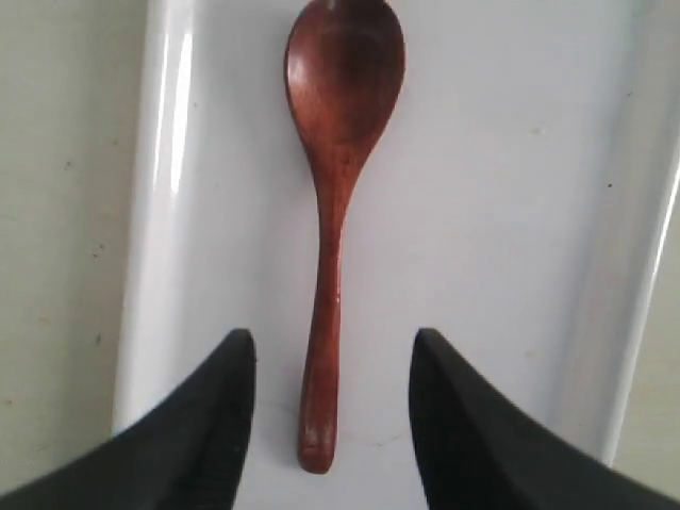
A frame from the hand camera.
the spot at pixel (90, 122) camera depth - 0.189 m
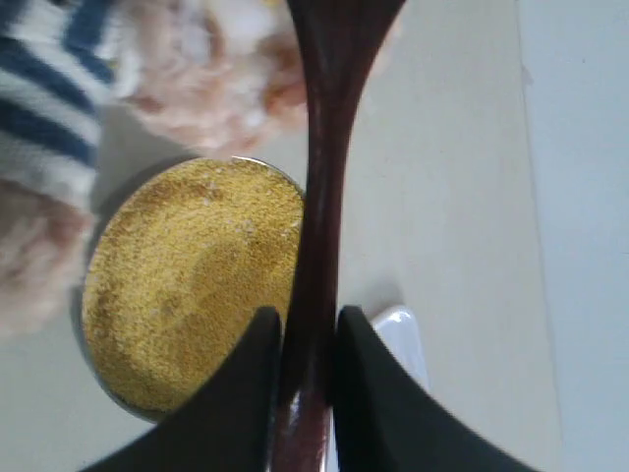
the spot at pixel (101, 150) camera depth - 0.286 m
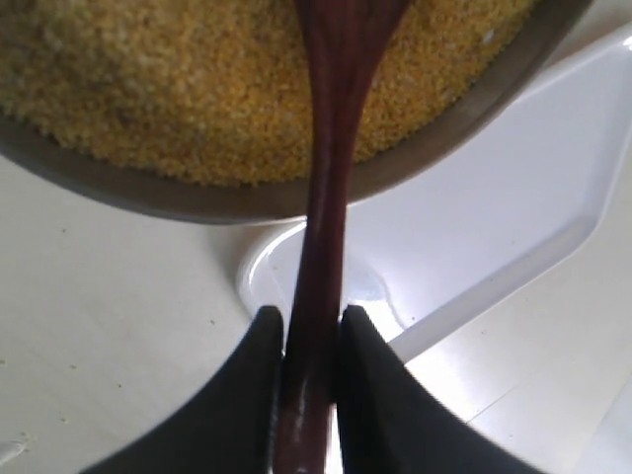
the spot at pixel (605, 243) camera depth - 0.442 m
